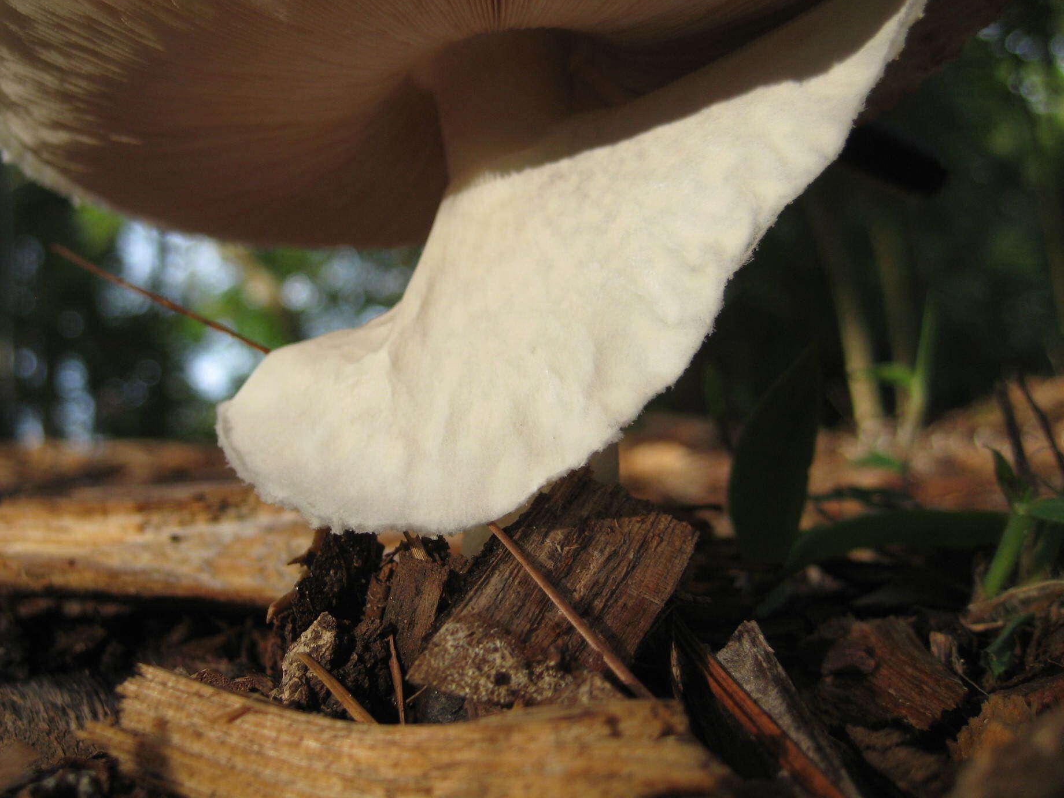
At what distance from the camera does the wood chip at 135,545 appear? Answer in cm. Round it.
13
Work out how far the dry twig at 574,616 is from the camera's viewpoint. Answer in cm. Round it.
8
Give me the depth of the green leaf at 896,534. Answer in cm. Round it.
10
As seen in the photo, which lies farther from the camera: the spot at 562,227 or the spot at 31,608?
spot at 31,608
